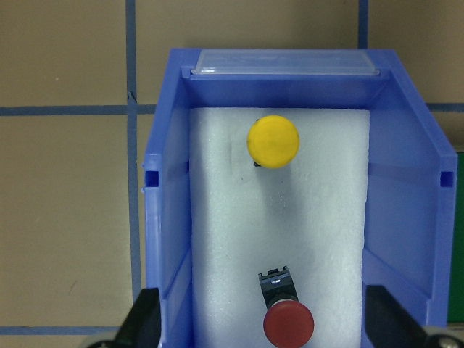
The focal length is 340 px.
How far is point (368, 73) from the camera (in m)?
0.280
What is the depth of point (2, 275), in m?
0.359
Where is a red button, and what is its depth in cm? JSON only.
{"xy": [288, 322], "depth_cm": 25.4}
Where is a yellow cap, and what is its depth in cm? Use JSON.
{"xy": [272, 141], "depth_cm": 24.0}
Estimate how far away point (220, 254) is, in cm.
32.3
